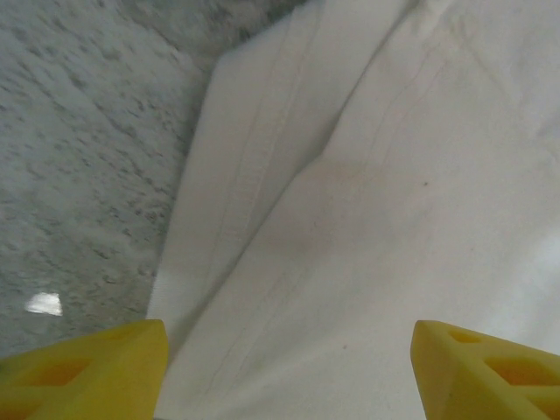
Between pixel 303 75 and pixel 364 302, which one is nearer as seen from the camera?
pixel 303 75

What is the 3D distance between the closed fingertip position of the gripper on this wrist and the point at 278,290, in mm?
22

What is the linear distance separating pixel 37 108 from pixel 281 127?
0.062 m

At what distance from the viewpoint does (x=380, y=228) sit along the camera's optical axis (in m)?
0.120

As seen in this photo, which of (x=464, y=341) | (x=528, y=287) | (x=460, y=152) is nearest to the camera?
(x=464, y=341)

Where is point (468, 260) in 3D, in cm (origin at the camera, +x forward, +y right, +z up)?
(13.6, 7.4, -2.0)

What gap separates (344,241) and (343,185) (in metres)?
0.019

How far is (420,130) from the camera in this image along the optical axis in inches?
4.58

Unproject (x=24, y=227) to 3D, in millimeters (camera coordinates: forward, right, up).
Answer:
(86, -66, -4)

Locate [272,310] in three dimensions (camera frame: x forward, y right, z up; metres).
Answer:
(0.113, -0.004, -0.033)

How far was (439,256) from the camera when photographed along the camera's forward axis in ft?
0.431

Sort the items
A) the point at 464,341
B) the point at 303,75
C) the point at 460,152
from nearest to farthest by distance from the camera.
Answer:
1. the point at 464,341
2. the point at 303,75
3. the point at 460,152

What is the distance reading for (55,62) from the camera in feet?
0.265

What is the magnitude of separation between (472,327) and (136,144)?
0.488 feet

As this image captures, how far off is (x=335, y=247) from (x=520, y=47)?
98 mm

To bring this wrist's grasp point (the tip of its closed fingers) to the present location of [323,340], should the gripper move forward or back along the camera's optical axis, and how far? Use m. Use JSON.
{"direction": "forward", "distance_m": 0.030}

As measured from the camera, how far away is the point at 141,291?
0.323 ft

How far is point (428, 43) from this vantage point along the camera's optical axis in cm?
11.0

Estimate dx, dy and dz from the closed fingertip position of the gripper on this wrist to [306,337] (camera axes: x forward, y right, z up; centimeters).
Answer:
(2.7, 0.7, -0.9)

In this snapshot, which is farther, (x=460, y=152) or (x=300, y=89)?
(x=460, y=152)

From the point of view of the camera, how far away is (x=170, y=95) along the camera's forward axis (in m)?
0.090

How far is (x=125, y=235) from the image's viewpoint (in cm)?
9.4

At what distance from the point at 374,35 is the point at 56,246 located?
0.356ft

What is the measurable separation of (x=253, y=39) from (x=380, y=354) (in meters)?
0.119

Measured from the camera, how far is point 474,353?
70mm

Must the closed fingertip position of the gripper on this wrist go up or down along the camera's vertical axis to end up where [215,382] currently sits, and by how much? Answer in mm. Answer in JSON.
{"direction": "down", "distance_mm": 22}

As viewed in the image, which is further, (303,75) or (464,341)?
(303,75)
